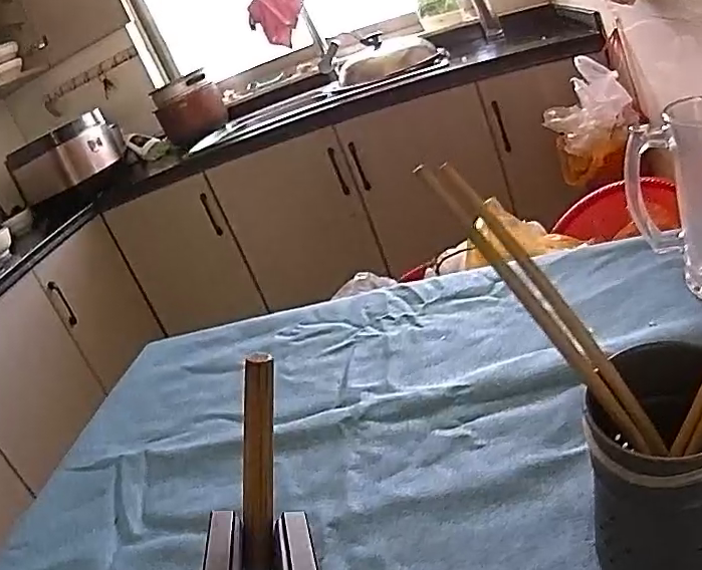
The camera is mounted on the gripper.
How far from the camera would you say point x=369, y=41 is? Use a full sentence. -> As far as I can tell, point x=369, y=41 is 1.65 metres from the camera.
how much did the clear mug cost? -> can't tell from a photo
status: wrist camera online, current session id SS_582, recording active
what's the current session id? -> the current session id is SS_582.
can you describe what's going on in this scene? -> it's a kitchen seen over a table covered with a wrinkled blue cloth, with a gripper at the bottom edge holding something long and wooden-looking. a dark container with sticks in it and a clear mug are on the right. behind the table there are pale cabinets with dark handles, a dark counter and a bright window.
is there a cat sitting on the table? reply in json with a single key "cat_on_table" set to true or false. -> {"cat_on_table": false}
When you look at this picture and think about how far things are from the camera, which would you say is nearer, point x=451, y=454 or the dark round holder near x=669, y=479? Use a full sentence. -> Out of point x=451, y=454 and the dark round holder near x=669, y=479, closest to the camera is the dark round holder near x=669, y=479.
